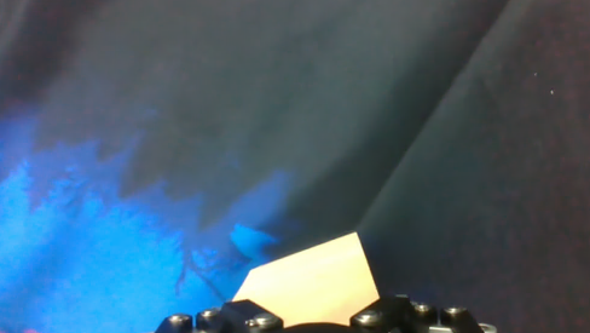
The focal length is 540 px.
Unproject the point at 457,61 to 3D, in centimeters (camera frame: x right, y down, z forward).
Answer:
(9.1, -5.9, 29.9)

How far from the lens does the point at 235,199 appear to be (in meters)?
0.310

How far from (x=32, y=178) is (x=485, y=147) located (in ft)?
0.830

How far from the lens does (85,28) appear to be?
1.004 feet

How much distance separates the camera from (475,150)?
302mm

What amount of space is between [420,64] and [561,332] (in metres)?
0.172

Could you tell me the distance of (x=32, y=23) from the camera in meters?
0.307

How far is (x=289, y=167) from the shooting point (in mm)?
307

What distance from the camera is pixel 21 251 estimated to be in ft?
1.037

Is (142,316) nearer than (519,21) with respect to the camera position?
No

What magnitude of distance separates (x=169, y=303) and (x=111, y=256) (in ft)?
0.137

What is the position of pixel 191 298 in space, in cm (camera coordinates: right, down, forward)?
(-5.8, 7.4, 31.5)

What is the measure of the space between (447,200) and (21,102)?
0.243 meters

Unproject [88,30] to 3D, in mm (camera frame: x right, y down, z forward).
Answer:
(-113, -74, 306)

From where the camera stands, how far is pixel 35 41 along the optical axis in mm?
307

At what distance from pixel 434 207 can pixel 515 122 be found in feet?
0.215

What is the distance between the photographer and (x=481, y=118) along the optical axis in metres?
0.301

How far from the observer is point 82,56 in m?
0.307

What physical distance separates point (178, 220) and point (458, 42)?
186mm
